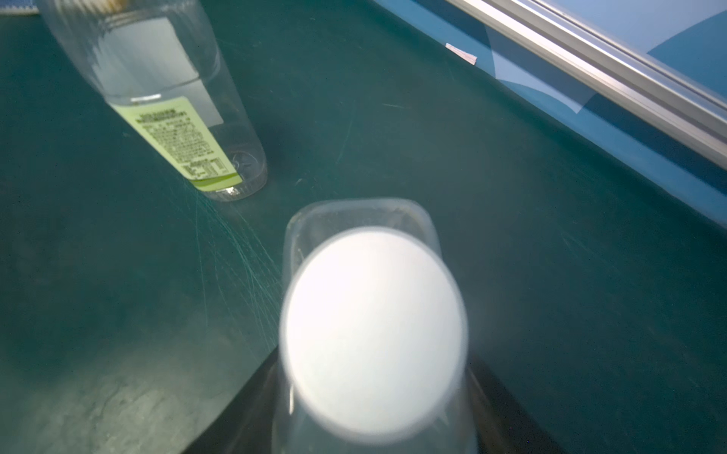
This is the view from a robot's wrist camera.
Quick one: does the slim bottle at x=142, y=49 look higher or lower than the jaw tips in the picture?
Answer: Higher.
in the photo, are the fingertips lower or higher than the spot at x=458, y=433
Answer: Higher.
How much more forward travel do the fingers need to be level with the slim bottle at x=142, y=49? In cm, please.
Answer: Approx. 6.8 centimeters.
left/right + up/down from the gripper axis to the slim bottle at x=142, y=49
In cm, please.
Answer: Left: 10.4 centimeters; up: 9.8 centimeters.
